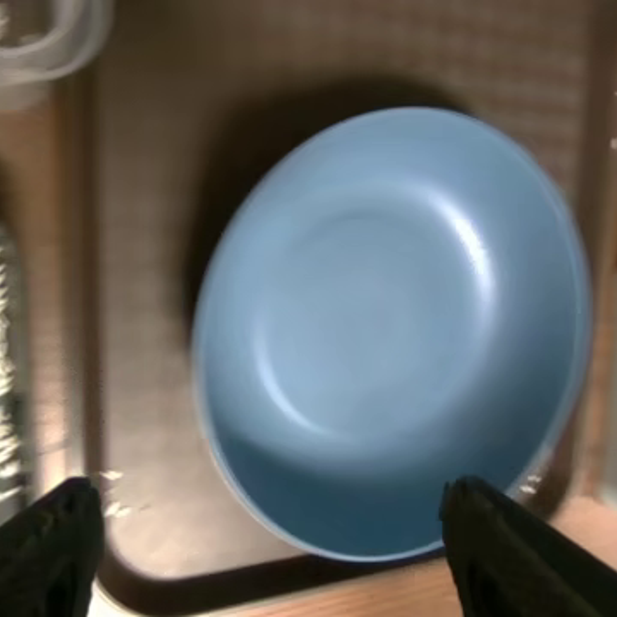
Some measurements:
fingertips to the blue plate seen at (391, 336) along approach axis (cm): 18.9
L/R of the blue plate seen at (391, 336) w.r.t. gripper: right
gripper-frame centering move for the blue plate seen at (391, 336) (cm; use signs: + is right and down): [6.6, 7.1]
